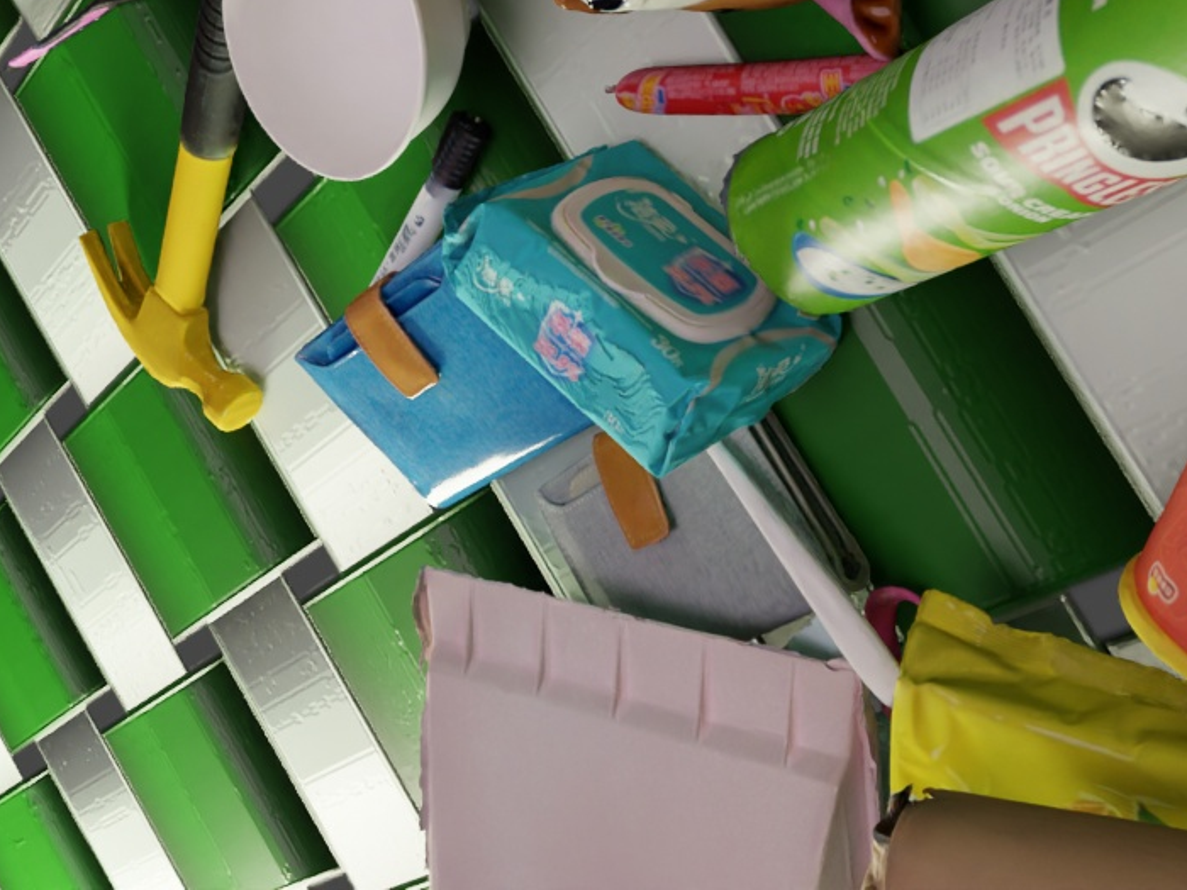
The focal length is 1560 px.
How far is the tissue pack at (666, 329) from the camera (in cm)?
57.9
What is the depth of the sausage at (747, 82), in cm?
56.1
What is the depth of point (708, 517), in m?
0.62
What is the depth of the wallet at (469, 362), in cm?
68.7
